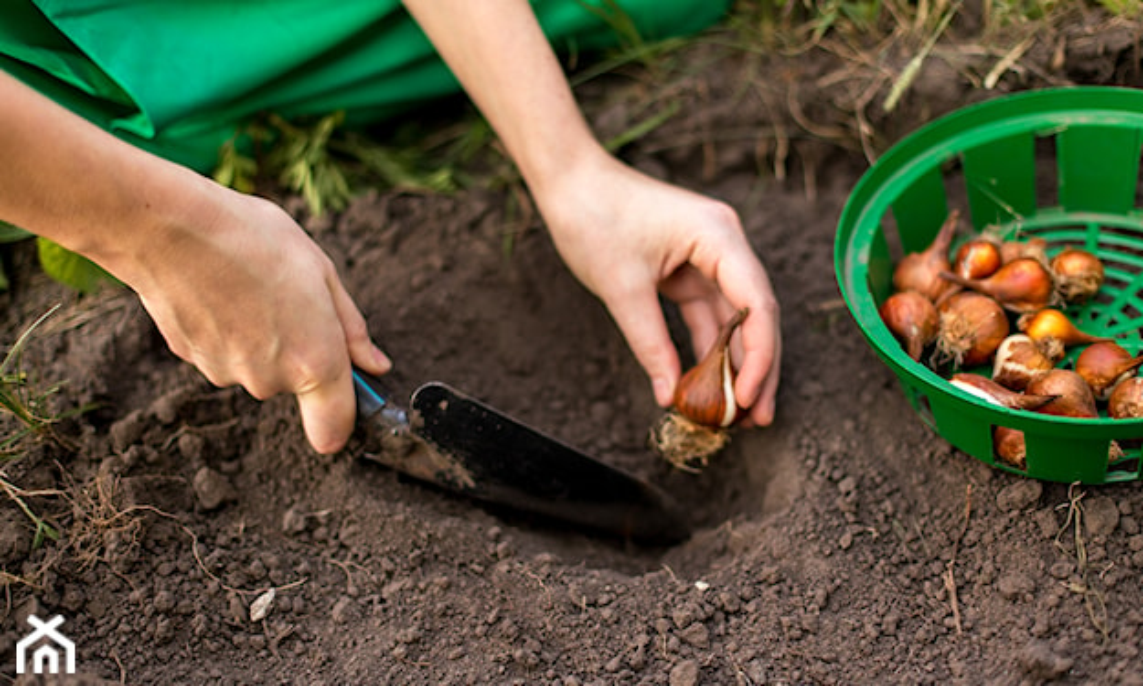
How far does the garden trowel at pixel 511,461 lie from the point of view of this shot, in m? Somewhere near 0.710 metres.
